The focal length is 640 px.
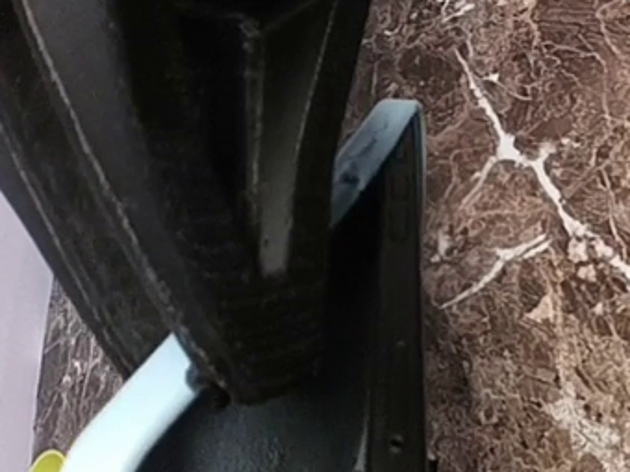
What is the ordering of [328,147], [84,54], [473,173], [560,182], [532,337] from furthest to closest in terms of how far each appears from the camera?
[473,173] > [560,182] > [532,337] > [328,147] > [84,54]

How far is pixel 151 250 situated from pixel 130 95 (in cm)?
1.8

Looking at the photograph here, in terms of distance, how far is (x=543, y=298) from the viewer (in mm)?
301

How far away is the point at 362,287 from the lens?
0.109 metres

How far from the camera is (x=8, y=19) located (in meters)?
0.077

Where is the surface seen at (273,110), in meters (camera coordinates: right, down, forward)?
(-0.006, -0.019, 0.095)

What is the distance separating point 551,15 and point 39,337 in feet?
2.283

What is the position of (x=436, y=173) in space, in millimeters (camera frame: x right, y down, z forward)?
(75, -39, 387)

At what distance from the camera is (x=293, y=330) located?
0.084 m

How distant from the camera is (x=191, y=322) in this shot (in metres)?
0.075

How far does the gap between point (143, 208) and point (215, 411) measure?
3.0 cm

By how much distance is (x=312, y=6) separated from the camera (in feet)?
0.316

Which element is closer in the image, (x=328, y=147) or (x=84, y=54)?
(x=84, y=54)

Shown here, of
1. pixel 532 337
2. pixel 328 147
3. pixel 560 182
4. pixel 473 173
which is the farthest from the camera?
pixel 473 173

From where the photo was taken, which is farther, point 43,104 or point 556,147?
point 556,147

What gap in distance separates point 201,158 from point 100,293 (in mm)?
25

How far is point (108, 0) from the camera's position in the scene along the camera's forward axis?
0.063 meters

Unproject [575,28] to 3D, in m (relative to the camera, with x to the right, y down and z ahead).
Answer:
(0.157, -0.124, 0.348)

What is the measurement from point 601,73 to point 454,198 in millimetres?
113

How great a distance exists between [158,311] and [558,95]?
316mm

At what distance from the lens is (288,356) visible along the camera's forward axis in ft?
0.270

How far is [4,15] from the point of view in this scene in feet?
0.251

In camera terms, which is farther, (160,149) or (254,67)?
(254,67)
